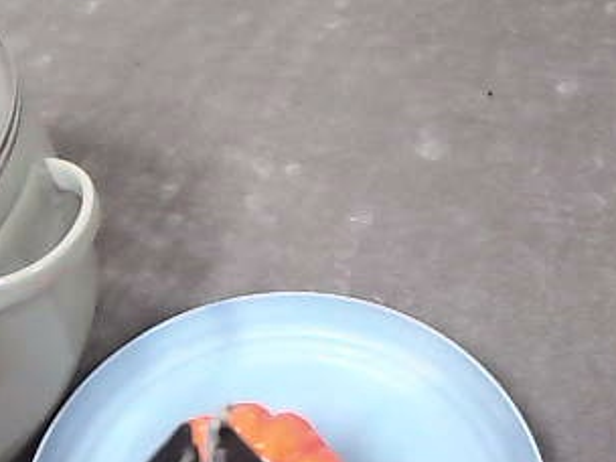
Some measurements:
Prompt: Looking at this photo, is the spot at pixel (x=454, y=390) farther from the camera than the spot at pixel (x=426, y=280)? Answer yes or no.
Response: No

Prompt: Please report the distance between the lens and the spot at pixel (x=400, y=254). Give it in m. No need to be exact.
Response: 0.46

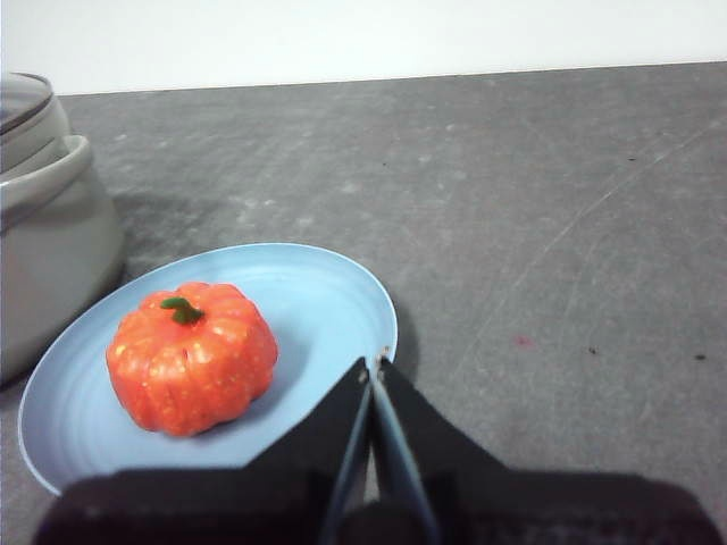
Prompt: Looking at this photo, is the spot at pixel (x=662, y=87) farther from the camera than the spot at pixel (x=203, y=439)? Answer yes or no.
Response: Yes

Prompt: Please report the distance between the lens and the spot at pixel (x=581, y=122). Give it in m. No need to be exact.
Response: 0.54

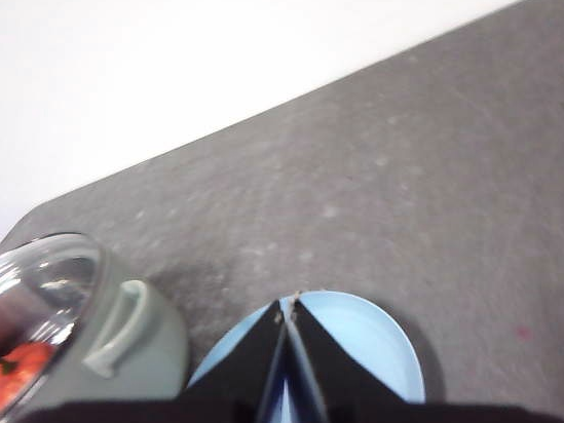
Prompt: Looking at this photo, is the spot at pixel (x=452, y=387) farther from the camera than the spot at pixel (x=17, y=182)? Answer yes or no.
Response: No

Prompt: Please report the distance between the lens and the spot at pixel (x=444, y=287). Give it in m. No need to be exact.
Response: 0.37

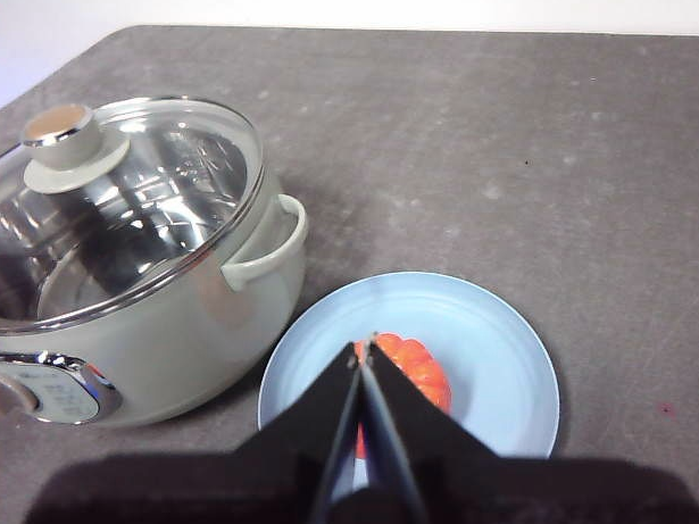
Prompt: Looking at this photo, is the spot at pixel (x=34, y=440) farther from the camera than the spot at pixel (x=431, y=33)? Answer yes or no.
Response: No

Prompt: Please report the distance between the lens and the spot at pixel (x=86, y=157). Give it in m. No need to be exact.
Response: 0.33

